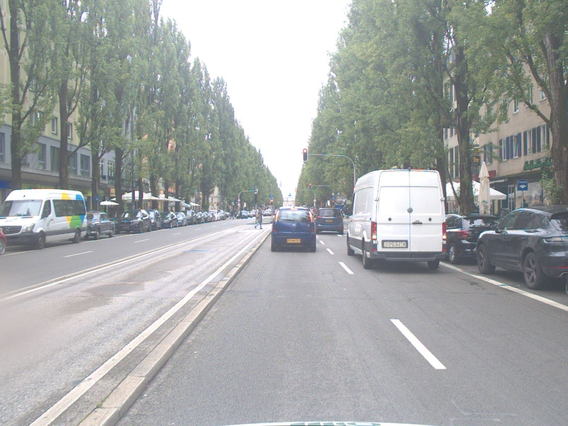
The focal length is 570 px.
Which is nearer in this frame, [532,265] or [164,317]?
[164,317]

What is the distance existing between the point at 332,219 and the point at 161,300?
27354 mm

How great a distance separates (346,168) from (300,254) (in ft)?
192

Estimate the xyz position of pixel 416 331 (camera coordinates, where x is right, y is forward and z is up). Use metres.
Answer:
(1.71, 7.36, -1.46)

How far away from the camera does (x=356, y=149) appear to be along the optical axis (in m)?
66.2

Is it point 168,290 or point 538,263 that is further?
point 538,263

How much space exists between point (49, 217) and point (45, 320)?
19.7 meters

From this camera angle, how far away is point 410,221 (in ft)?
46.5

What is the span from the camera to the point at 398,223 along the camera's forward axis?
559 inches

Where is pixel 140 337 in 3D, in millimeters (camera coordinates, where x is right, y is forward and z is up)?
(-1620, 6527, -1331)

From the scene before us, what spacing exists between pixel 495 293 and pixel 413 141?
27.8 metres

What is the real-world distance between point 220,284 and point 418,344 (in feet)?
17.3

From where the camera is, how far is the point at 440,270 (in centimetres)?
1481

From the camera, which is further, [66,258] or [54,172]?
[54,172]

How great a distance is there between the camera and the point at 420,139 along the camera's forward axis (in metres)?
38.3

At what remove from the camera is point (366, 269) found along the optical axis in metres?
14.9

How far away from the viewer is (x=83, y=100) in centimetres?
5040

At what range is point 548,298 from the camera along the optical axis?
33.2 ft

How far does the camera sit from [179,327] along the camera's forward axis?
7.12 meters

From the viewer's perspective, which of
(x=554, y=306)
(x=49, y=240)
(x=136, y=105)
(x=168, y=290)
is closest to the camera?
(x=554, y=306)

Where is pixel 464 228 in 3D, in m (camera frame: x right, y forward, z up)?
(5.23, 16.39, -0.44)

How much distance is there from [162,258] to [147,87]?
165 feet

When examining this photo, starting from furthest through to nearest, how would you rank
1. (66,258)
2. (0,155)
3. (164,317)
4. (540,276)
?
1. (0,155)
2. (66,258)
3. (540,276)
4. (164,317)
